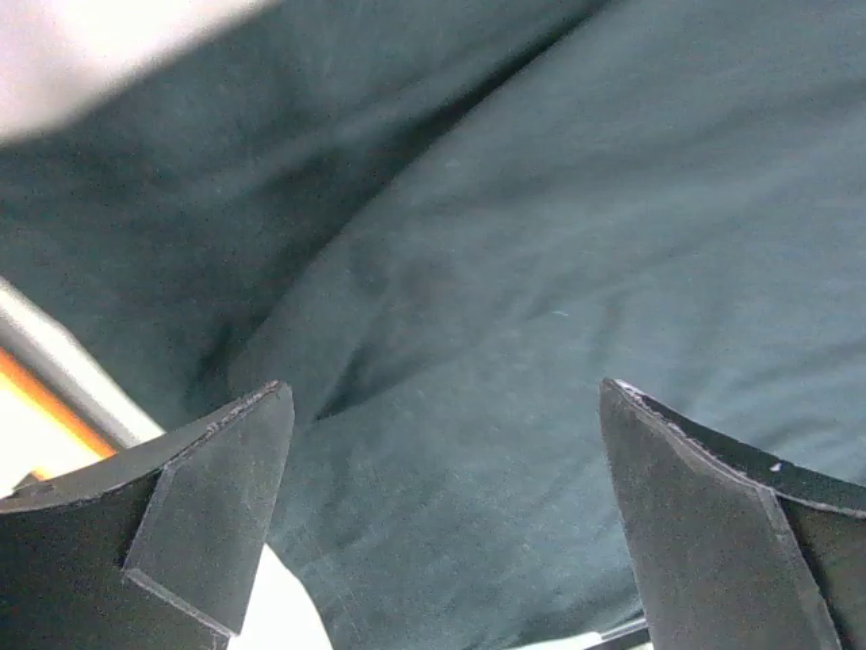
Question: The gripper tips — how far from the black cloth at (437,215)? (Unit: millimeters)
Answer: Something like 70 mm.

